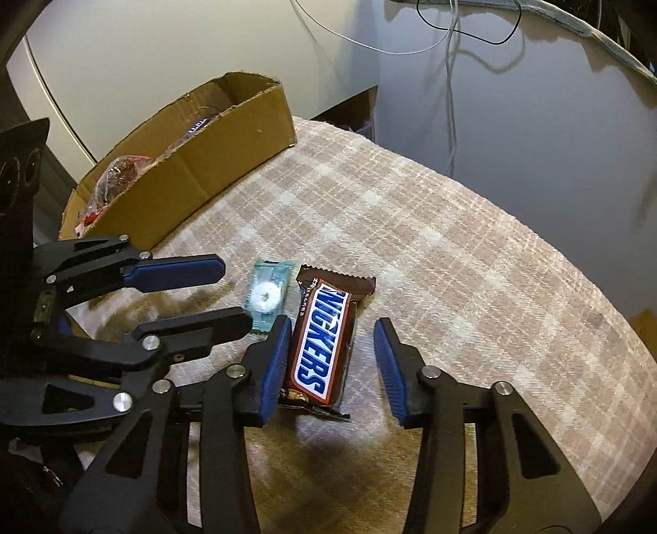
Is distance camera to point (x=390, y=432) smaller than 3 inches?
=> No
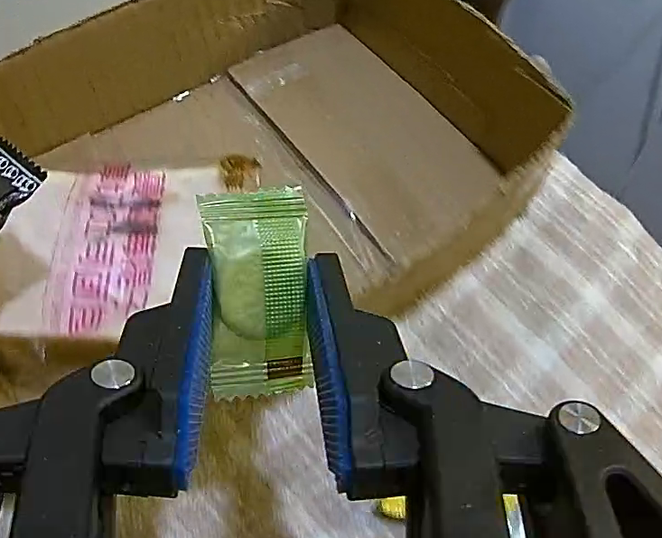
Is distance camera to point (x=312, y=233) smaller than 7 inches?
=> No
